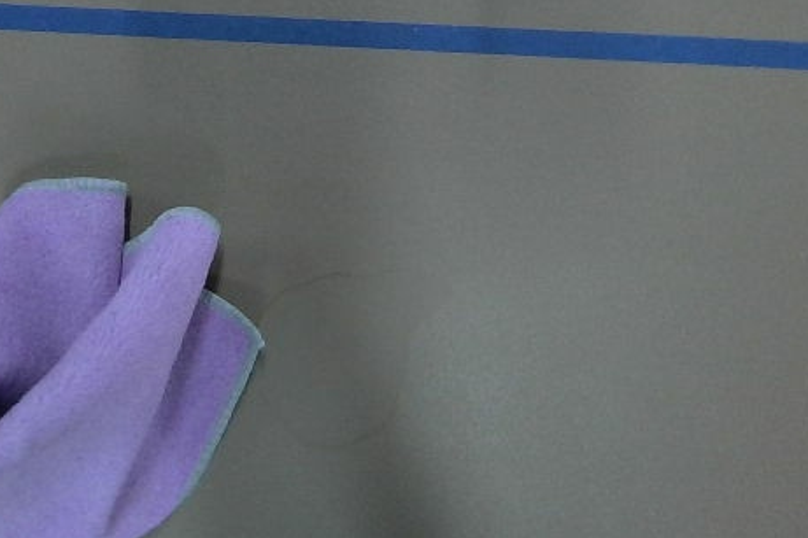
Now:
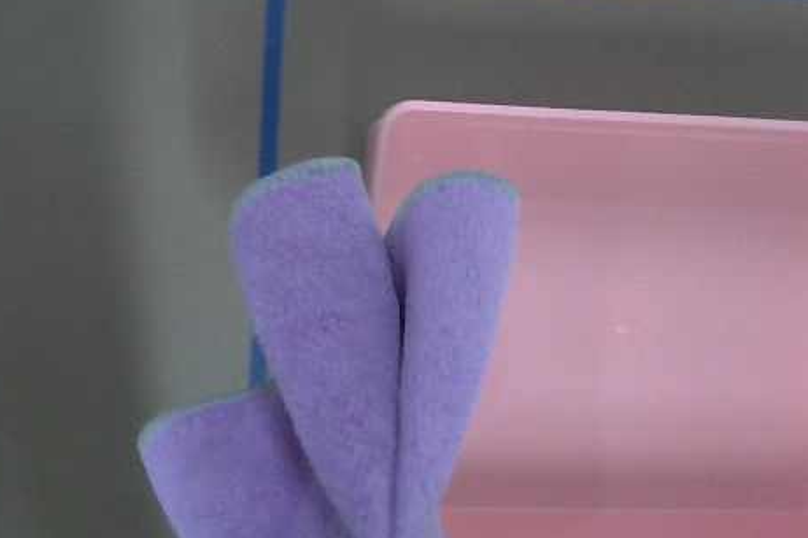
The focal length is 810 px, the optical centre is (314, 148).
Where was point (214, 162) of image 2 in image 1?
[781, 347]
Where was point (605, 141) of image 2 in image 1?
out of view
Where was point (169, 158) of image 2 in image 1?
[714, 338]
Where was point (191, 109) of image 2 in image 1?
[752, 270]
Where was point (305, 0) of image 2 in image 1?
out of view
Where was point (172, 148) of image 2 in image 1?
[720, 324]
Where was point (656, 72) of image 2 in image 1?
out of view
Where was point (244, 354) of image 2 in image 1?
out of view
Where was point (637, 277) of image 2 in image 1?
out of view
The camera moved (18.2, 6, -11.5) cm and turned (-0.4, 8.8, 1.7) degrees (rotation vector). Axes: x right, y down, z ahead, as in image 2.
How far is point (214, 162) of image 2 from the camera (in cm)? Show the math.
Match in image 1: (781, 347)
Lens distortion: small
With the camera's turn undone = (781, 347) rotated by (0.4, -8.8, -1.7) degrees = (632, 316)
Shift in x = 632 - 214 = 418 px
Pixels from centre = 632 - 314 = 318 px
Depth = (focal length * move right - pixels from centre * move ahead) / shift = (810 * 18.2 - 318 * (-11.5)) / 418 = (14742 - (-3657)) / 418 = 18399 / 418 = 44.0 cm
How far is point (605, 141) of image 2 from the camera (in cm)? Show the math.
Match in image 1: out of view, so can't triangulate
Estimated depth ≈ 45.2 cm
